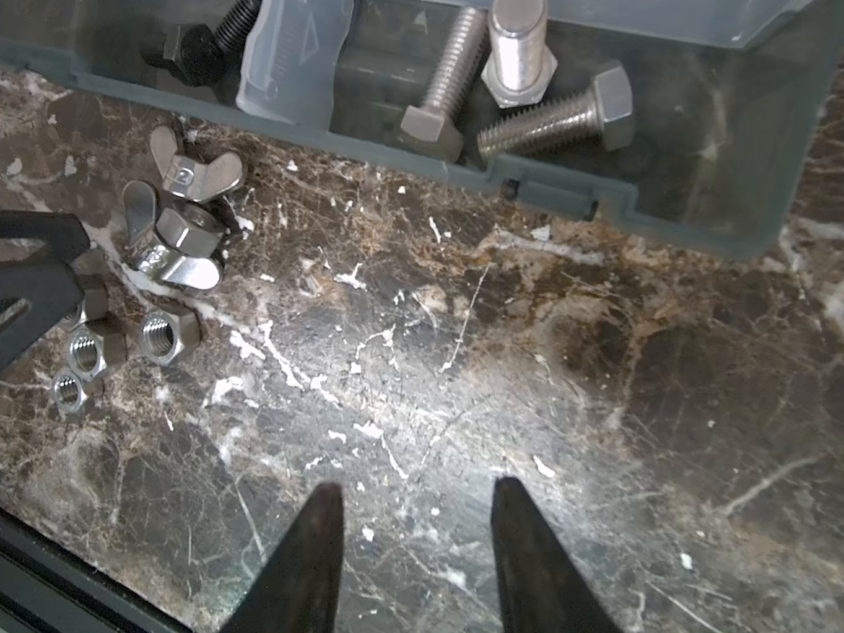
Which way, left or right in the camera's view, would the marble at column 747, row 424 move if kicked on the side turned toward the hex nut at column 74, row 390? Answer: right
If a second camera were placed far out along the first camera's view direction, facing back at it, which object would it see as more distant, the marble at column 747, row 424 or the hex nut at column 74, row 390? Answer: the marble
After releasing the marble at column 747, row 424, which way in the camera image should the wrist move to get to the hex nut at column 74, row 390, right or left? Answer: left
